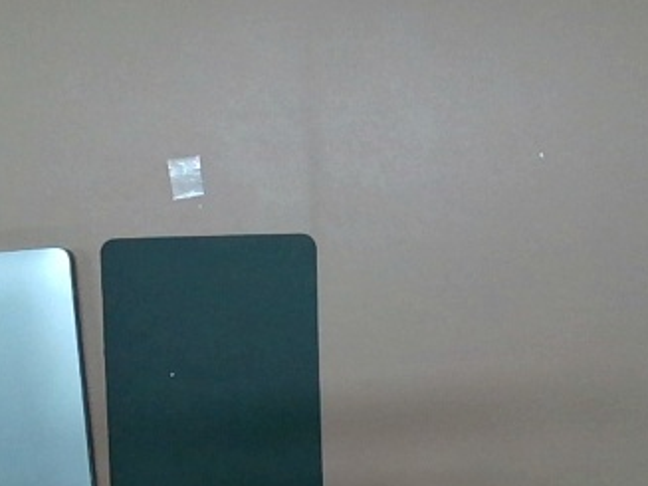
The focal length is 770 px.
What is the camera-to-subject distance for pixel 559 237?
575mm

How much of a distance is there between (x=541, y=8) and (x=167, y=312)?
1.170 feet

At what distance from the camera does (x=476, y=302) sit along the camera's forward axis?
0.575m

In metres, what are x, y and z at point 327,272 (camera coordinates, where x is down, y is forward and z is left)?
(0.023, 0.576, -0.003)

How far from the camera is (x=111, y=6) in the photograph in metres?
0.578

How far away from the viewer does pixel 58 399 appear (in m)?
0.566

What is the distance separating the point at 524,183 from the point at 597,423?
0.189 meters

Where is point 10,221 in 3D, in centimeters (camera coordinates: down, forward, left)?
(-1.6, 57.7, 23.6)

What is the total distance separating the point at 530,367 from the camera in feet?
1.886

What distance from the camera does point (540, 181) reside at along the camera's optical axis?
0.575 m

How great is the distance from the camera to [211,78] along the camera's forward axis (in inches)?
22.72

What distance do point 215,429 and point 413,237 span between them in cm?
20.8

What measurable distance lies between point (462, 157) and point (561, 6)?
5.17 inches

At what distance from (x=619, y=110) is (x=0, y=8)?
465mm

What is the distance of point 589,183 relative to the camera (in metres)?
0.575

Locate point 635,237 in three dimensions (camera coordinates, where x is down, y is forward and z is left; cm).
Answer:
(-0.4, 57.5, -23.2)

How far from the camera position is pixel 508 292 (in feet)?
1.887

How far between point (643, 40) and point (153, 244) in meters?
0.392
